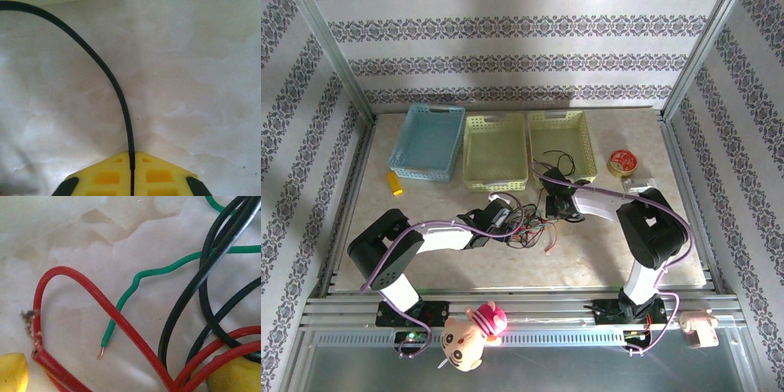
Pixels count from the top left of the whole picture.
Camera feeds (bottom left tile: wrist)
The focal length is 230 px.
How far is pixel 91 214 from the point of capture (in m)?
0.105

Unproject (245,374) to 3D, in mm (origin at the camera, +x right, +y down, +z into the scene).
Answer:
(38, 27, 77)

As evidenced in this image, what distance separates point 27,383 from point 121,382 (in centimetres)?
4.1

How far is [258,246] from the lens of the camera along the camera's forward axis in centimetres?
10.2

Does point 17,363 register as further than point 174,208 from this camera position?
No

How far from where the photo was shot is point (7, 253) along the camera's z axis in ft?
0.338

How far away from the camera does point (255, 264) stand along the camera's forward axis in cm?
10.2

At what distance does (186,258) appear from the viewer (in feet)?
0.335

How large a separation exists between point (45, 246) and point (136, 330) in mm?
57

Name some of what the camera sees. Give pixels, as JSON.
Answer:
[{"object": "bare-tipped green cable", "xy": [168, 267]}]

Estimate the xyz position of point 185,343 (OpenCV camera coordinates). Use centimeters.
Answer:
(2.4, 2.1, 9.8)

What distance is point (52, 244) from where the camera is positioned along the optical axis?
104 millimetres

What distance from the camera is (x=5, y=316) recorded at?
99 mm

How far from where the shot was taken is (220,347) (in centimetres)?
9.1

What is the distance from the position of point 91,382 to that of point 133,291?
0.043m

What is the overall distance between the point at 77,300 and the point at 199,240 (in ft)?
0.204
